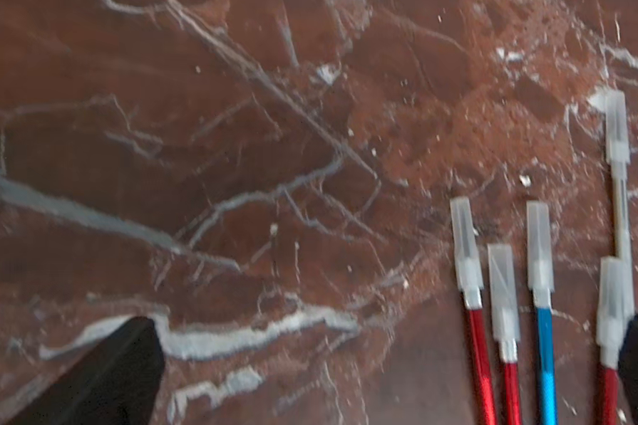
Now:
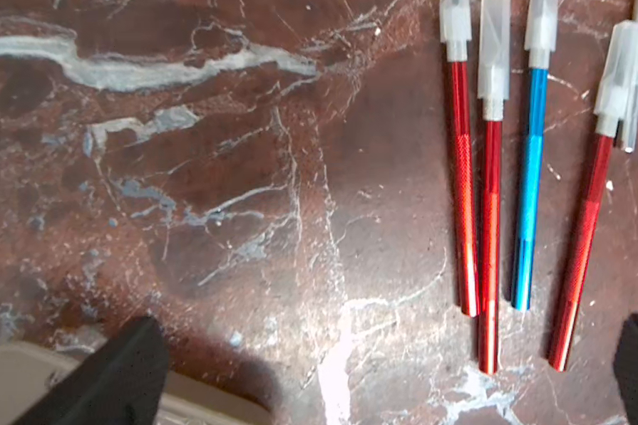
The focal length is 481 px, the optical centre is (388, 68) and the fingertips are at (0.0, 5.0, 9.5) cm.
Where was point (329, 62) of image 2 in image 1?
[367, 316]
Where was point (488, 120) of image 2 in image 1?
[505, 361]
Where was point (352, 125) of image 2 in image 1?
[389, 374]
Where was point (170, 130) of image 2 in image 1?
[238, 392]
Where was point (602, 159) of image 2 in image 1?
[610, 391]
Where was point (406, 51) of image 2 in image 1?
[430, 300]
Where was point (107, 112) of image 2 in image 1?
[189, 378]
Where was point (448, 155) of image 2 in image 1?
[474, 397]
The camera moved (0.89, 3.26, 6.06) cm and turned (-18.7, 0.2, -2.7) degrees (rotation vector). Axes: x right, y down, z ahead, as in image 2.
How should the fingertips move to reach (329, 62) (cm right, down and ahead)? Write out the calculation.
Match in image 1: (367, 316)
Lens distortion: small, but non-square pixels can throw off triangulation
Depth ≈ 18.5 cm
Right of the camera = (x - centre x) · depth / focal length = (329 - 388) · 18.5 / 481 = -2.3 cm
Down from the camera = (y - centre y) · depth / focal length = (62 - 68) · 18.5 / 481 = -0.2 cm
Offset = (right, down, depth) - fingertips = (-2.3, -0.2, 18.5) - (0.0, 5.0, 9.5) = (-2.3, -5.2, 9.0) cm
Would the fingertips close on that exact spot? no
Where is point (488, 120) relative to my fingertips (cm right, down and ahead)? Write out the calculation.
Match in image 1: (505, 361)
Lens distortion: small, but non-square pixels can throw off triangulation
Depth ≈ 19.4 cm
Right of the camera = (x - centre x) · depth / focal length = (488 - 388) · 19.4 / 481 = 4.0 cm
Down from the camera = (y - centre y) · depth / focal length = (120 - 68) · 19.4 / 481 = 2.1 cm
Offset = (right, down, depth) - fingertips = (4.0, 2.1, 19.4) - (0.0, 5.0, 9.5) = (4.0, -2.9, 9.9) cm
Would the fingertips close on that exact spot? no
